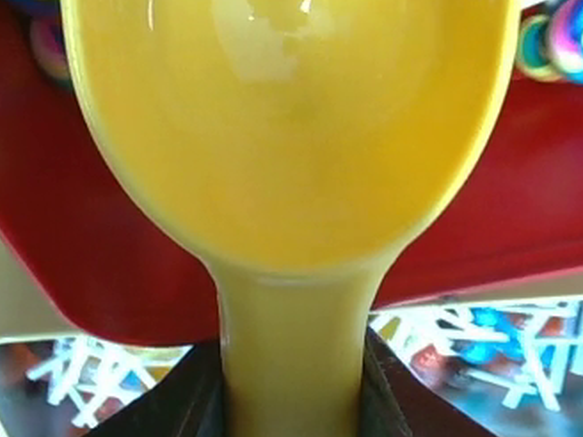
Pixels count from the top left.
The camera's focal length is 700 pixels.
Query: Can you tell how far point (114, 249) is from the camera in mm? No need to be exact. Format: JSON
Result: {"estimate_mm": 136}
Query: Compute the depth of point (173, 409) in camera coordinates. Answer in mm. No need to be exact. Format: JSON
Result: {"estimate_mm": 96}
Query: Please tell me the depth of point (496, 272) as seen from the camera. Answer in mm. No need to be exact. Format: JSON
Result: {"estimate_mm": 133}
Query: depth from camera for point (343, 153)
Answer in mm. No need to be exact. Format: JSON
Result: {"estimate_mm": 101}
